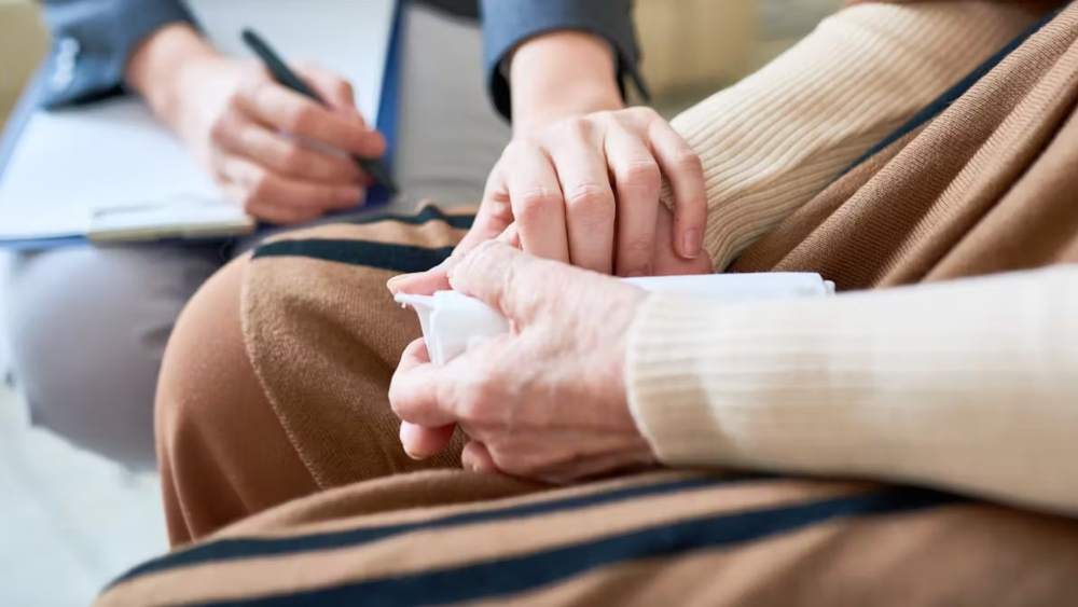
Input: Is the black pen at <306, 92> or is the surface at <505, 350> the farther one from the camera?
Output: The black pen at <306, 92>
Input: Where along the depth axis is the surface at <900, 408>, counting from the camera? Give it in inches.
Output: 14.2 inches
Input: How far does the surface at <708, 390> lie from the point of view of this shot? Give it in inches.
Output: 15.0 inches
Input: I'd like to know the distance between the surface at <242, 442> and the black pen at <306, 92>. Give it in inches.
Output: 11.2 inches
